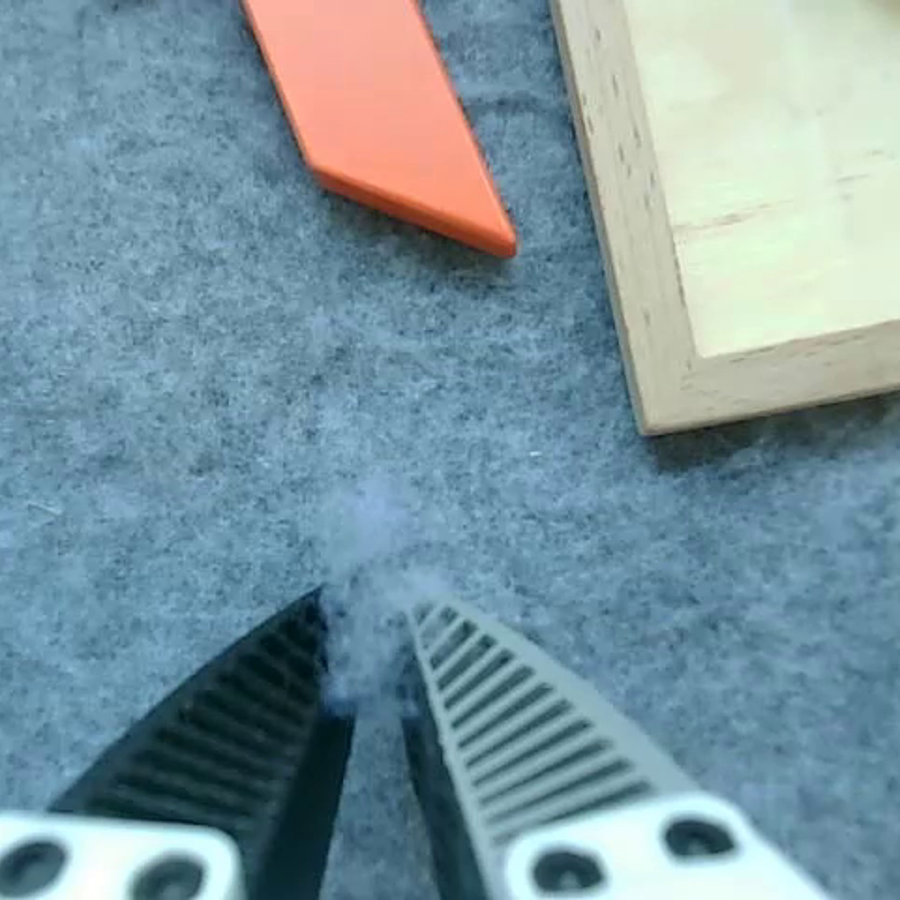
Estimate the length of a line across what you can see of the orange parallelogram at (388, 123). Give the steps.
Physical size ≈ 2.5 cm
Opposite edges: (305, 159), (456, 94)
Apparent size = √((456 - 305)² + (159 - 94)²) = 164 px
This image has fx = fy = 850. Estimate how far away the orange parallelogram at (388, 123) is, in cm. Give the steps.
Depth = focal length · physical size / apparent size = 850 · 2.5 / 164 = 13.0 cm
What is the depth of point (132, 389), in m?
0.139
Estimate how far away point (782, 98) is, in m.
0.129
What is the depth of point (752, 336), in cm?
12.6
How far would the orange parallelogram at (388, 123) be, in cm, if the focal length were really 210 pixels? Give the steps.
Depth = focal length · physical size / apparent size = 210 · 2.5 / 164 = 3.2 cm
